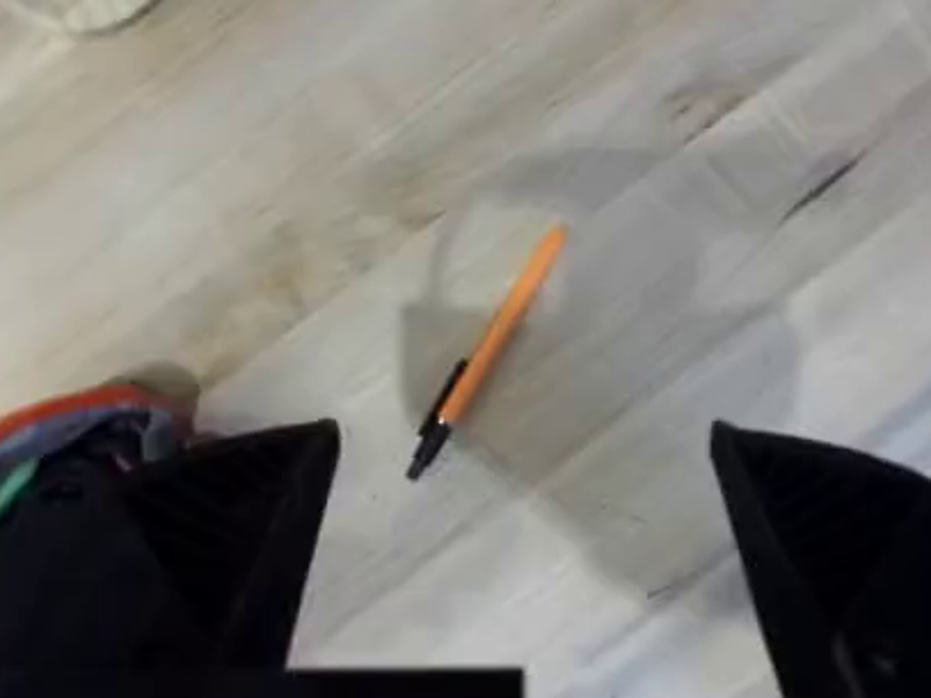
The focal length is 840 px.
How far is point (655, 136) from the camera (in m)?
0.417
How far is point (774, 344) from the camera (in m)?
0.418
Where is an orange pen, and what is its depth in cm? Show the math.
Pixel: (467, 376)
Endpoints: (407, 477), (559, 226)
Apparent span = sqrt((559 - 407)**2 + (477 - 226)**2) = 293 px
True span ~ 14.6 cm
Depth = focal length * true span / apparent span = 840 * 14.6 / 293 = 41.9 cm
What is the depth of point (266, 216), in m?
0.423
